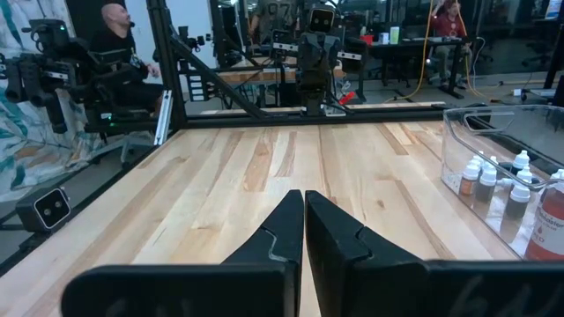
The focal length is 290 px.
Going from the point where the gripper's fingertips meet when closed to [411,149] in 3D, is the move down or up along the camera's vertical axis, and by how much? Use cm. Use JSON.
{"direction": "up", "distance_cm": 3.8}

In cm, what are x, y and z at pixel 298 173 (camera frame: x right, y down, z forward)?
(3.0, 2.4, 51.1)

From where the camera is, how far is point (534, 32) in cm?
339.1

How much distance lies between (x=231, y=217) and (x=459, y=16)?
3.80m

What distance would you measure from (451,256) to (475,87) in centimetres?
391.6

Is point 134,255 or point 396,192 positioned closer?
point 134,255

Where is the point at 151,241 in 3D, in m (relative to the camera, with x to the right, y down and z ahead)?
(-0.163, 0.104, 0.364)

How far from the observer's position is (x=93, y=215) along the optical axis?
42.8 centimetres

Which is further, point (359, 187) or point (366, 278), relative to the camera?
point (359, 187)

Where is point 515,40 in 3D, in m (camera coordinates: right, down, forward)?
(2.798, -1.412, 3.439)

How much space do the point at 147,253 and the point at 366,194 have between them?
0.31 m

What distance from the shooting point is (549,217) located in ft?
0.86

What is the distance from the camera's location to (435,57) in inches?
134.66

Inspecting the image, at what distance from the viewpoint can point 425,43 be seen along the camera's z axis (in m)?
3.18

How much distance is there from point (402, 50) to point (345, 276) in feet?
12.52

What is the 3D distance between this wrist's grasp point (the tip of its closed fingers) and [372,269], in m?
0.05

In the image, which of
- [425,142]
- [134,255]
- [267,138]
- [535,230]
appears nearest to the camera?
[535,230]

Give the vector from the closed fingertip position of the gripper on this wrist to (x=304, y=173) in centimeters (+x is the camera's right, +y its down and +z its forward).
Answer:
(3.0, 0.6, 40.1)

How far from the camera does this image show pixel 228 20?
7.965ft

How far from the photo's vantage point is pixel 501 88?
3.35 m

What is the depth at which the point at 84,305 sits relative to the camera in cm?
3.7

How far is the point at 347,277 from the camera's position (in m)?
0.06

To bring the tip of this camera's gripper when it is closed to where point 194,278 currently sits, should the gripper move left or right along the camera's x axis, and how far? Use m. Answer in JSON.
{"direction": "left", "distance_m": 0.022}

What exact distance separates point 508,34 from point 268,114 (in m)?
4.04

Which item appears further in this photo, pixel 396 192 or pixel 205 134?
pixel 205 134

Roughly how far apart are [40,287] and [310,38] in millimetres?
543

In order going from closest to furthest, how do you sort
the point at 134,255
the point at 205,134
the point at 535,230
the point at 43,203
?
the point at 535,230, the point at 134,255, the point at 43,203, the point at 205,134
